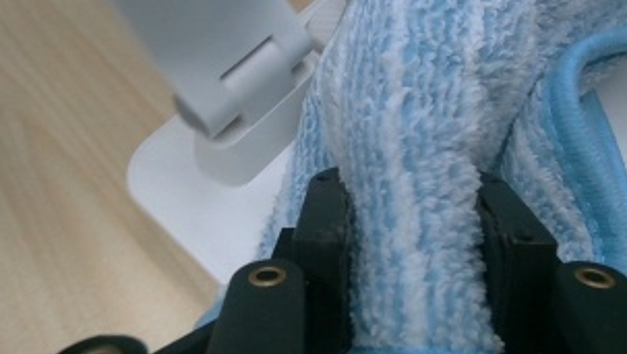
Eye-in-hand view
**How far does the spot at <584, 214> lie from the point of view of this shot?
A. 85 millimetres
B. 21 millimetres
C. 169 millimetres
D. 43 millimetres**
A

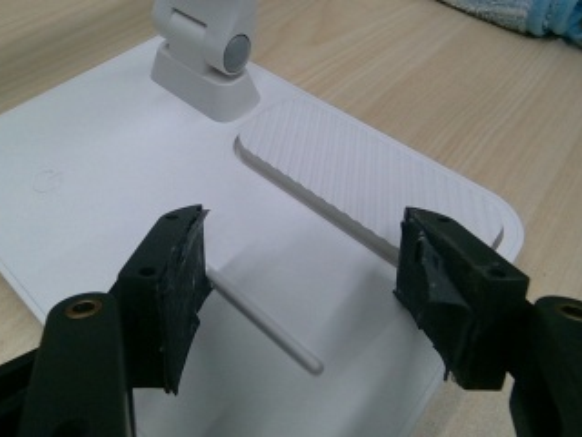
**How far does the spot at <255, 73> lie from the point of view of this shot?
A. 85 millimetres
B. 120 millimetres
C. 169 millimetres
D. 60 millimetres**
C

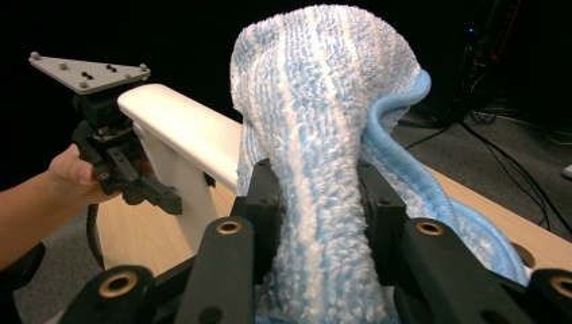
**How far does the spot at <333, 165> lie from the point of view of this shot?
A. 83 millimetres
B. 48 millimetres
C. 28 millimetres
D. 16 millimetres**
A

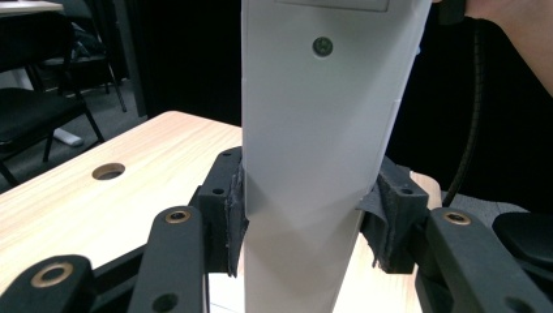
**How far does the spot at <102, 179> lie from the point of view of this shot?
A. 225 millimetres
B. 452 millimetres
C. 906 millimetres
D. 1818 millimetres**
B

